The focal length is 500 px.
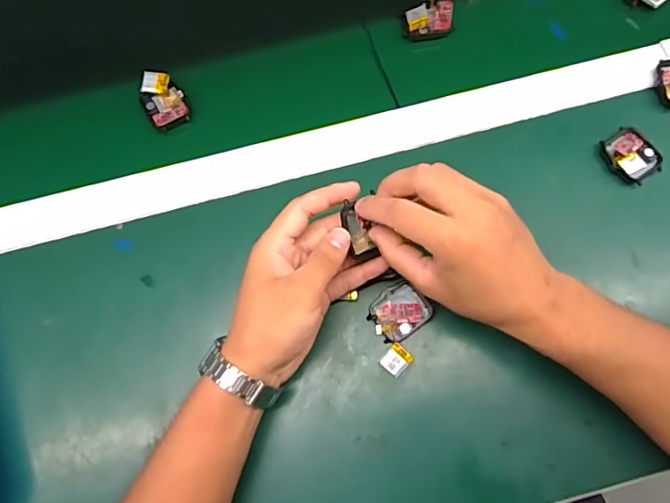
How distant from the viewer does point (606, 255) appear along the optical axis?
397 mm

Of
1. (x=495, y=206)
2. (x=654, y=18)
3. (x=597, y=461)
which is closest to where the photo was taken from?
(x=495, y=206)

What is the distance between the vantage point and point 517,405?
0.37m

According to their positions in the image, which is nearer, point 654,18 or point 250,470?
point 250,470

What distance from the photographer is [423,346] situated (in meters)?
0.39

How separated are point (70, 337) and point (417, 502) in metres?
0.29

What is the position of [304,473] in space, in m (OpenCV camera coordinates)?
(-0.022, 0.163, 0.368)

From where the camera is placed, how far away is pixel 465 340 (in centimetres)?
38.1

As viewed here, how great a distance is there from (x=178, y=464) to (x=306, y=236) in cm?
17.0

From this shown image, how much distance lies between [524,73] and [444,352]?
0.34m

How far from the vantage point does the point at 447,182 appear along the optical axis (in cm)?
30.4

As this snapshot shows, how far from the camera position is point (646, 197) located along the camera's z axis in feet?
1.31

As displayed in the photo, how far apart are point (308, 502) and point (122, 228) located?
0.866 feet

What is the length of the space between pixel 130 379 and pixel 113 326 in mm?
46

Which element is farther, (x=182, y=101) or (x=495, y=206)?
(x=182, y=101)

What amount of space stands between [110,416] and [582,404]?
35.5 cm

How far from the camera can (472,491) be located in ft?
1.17

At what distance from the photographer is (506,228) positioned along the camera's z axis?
0.30m

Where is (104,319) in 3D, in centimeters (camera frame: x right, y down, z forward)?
(-18.4, 5.4, 41.0)

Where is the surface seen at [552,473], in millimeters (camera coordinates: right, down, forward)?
(157, 160, 352)

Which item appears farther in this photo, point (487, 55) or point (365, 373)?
point (487, 55)

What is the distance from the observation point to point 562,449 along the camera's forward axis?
0.35m

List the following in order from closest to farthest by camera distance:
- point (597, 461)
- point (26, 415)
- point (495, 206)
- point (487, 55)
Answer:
point (495, 206) < point (597, 461) < point (26, 415) < point (487, 55)
